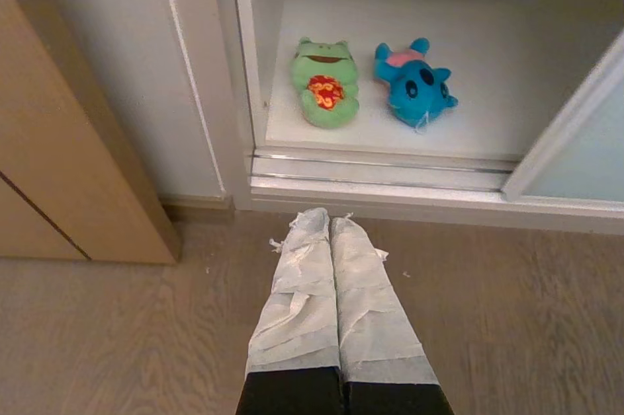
If the blue plush rolls and bumps the green plush frog, does the green plush frog get pushed right or left as the camera sees it?
Answer: left
Turned a quarter turn counterclockwise, would the blue plush sit above the green plush frog in the picture?
Answer: yes
